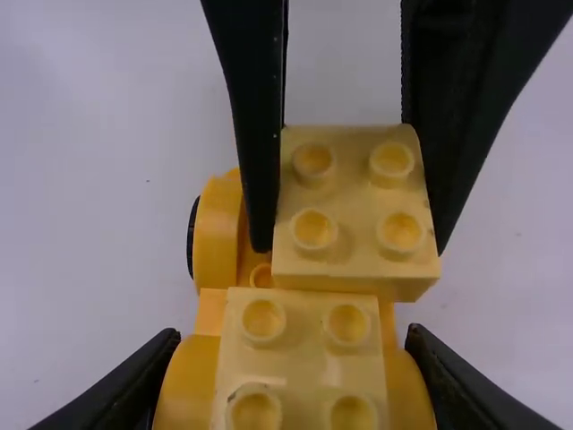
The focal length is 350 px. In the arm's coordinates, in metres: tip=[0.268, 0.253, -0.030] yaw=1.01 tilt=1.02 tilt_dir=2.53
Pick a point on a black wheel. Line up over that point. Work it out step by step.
Black wheel: at (190, 240)
Where the gripper would land: (290, 347)
Gap right in the image ≈ -0.026 m
Gap up in the image ≈ 0.021 m
Image right, in the arm's axes = (cos(yaw), sin(yaw)) = (cos(1.01), sin(1.01)) = (0.532, 0.847)
Image up, in the arm's axes = (-sin(yaw), cos(yaw)) = (-0.847, 0.532)
Move = gap right · image right + gap up · image up = -0.026 · (0.532, 0.847) + 0.021 · (-0.847, 0.532) = (-0.032, -0.011) m
Goal = tip + move = (0.268, 0.253) + (-0.032, -0.011) = (0.236, 0.242) m
Distance to move = √((-0.032)² + (-0.011)²) = 0.034 m
Lined up to begin with (within 0.02 m)? 0.034 ≥ 0.02, so no
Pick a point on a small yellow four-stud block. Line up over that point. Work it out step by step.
Small yellow four-stud block: at (351, 216)
Where the gripper would land: (290, 347)
Gap right in the image ≈ 0.010 m
Gap up in the image ≈ 0.016 m
Image right, in the arm's axes = (cos(yaw), sin(yaw)) = (cos(1.01), sin(1.01)) = (0.532, 0.847)
Image up, in the arm's axes = (-sin(yaw), cos(yaw)) = (-0.847, 0.532)
Move = gap right · image right + gap up · image up = 0.010 · (0.532, 0.847) + 0.016 · (-0.847, 0.532) = (-0.008, 0.017) m
Goal = tip + move = (0.268, 0.253) + (-0.008, 0.017) = (0.260, 0.270) m
Distance to move = √((-0.008)² + 0.017²) = 0.019 m
Lined up to begin with (within 0.02 m)? 0.019 < 0.02, so yes
